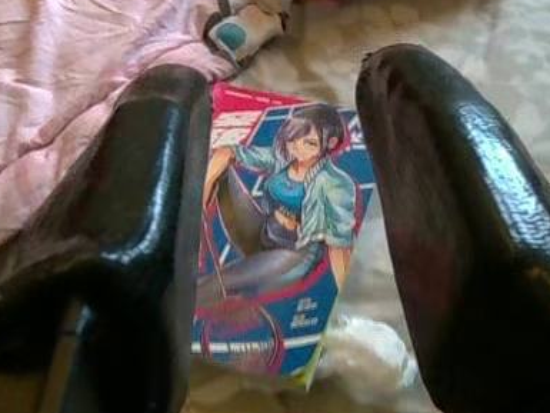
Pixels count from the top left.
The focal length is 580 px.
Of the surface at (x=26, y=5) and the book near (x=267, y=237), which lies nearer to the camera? The book near (x=267, y=237).
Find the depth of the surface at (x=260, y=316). ~32 cm.
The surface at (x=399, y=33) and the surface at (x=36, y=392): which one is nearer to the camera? The surface at (x=36, y=392).
